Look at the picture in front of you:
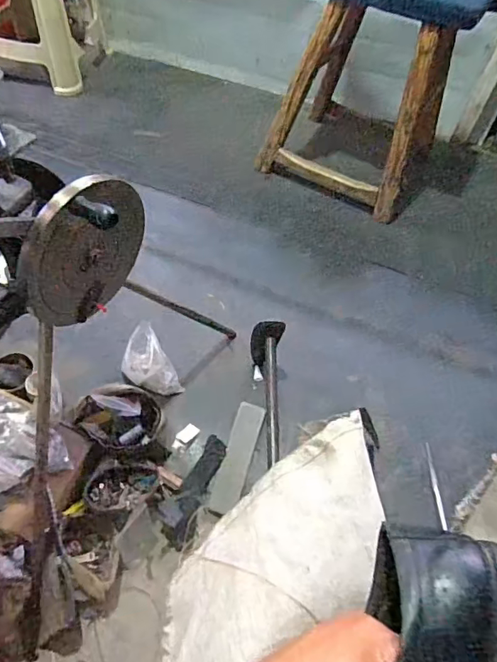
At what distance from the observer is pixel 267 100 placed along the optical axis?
53.06 inches

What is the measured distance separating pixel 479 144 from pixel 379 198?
15.52 inches

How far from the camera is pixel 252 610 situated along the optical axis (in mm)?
362

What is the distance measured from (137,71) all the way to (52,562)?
127.4 cm

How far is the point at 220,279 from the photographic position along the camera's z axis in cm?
106.1

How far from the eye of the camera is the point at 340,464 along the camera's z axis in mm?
420

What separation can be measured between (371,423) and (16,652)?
2.075 ft

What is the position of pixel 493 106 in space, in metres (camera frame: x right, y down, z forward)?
(0.618, -0.570, 1.223)

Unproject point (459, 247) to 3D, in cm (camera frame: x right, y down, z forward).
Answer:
(48.2, -19.5, 113.6)

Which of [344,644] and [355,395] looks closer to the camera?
[344,644]

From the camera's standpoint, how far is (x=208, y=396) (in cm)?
90.9

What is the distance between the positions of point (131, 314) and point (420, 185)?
72.1cm

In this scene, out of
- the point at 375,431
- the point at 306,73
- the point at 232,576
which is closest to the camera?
the point at 232,576

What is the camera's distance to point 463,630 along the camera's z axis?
306 mm

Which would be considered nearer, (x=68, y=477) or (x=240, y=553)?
(x=240, y=553)

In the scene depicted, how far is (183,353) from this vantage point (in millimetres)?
940

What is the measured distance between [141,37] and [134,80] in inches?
8.86

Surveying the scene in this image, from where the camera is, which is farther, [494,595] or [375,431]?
[375,431]

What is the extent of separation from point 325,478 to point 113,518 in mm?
439

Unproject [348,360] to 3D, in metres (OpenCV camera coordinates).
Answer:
(0.190, 0.054, 0.960)

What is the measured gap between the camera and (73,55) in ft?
4.121

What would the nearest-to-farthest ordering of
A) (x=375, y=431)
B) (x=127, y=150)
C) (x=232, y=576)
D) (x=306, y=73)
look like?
(x=232, y=576)
(x=375, y=431)
(x=306, y=73)
(x=127, y=150)

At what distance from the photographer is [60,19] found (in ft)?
3.857
